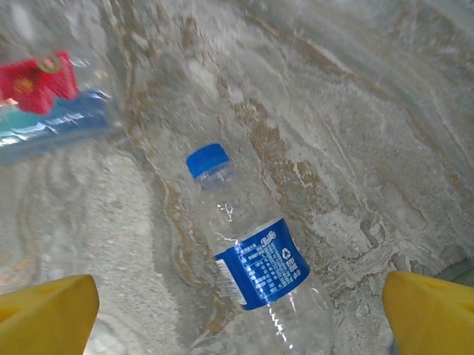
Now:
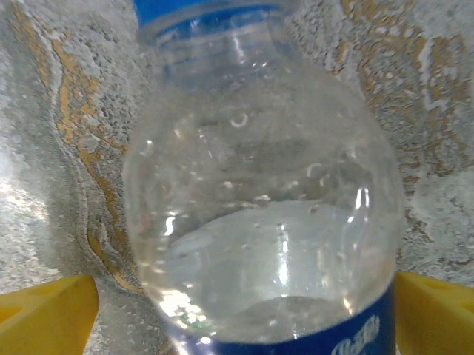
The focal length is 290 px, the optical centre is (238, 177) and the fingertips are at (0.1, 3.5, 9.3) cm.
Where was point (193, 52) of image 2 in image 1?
[209, 181]
